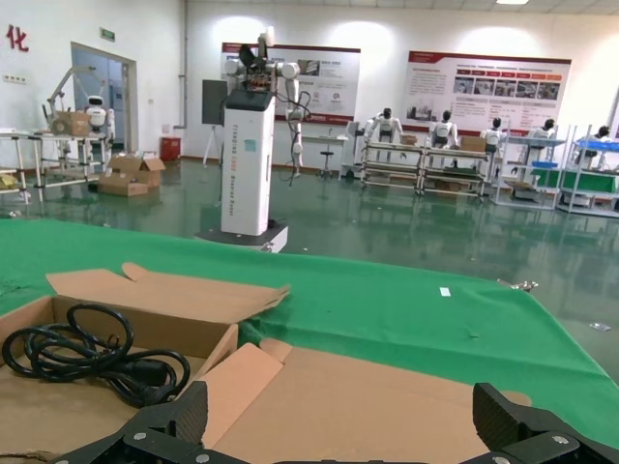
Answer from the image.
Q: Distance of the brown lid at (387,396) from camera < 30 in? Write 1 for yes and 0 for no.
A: 1
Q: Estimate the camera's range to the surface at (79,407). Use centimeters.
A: 37 cm.
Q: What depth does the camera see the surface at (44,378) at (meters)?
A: Approximately 0.40 m.
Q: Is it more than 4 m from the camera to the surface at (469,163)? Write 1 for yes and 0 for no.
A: 1
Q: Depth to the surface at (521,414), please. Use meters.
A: I'd say 0.12 m.
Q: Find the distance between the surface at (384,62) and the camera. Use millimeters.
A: The surface at (384,62) sits about 6202 mm away.
